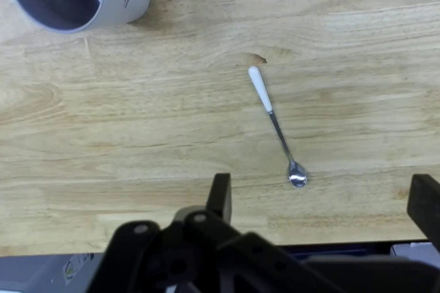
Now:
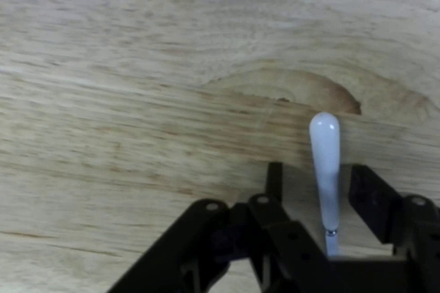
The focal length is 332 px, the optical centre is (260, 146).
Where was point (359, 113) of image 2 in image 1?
[266, 62]
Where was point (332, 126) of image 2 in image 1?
[256, 71]
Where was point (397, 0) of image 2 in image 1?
[265, 18]
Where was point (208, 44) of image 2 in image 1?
[204, 53]
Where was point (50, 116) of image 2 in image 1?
[157, 94]
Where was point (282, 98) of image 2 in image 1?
[236, 64]
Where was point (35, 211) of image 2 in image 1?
[159, 133]
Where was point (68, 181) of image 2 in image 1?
[168, 118]
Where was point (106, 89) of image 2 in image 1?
[173, 79]
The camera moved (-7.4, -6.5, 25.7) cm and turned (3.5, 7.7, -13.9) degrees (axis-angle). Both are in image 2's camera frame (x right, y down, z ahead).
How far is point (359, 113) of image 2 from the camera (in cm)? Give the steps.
In image 1: (266, 62)
Lens distortion: small
Corrected for the turn = (266, 62) rotated by (-3.5, -7.7, 13.9) degrees = (239, 81)
Disparity in x = 239 − 359 = -120 px
Pixels from centre = 239 − 260 = -21 px
Depth = (focal length × move right − pixels from centre × move ahead) / disparity = (332 × (-7.4) − (-21) × 25.7) / (-120) = (-2456.8 − (-539.7)) / (-120) = -1917.1 / (-120) = 16.0 cm
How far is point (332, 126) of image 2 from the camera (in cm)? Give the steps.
In image 1: (256, 71)
Lens distortion: small
Corrected for the turn = (256, 71) rotated by (-3.5, -7.7, 13.9) degrees = (227, 87)
Disparity in x = 227 − 332 = -105 px
Pixels from centre = 227 − 260 = -33 px
Depth = (focal length × move right − pixels from centre × move ahead) / disparity = (332 × (-7.4) − (-33) × 25.7) / (-105) = (-2456.8 − (-848.1)) / (-105) = -1608.7 / (-105) = 15.3 cm
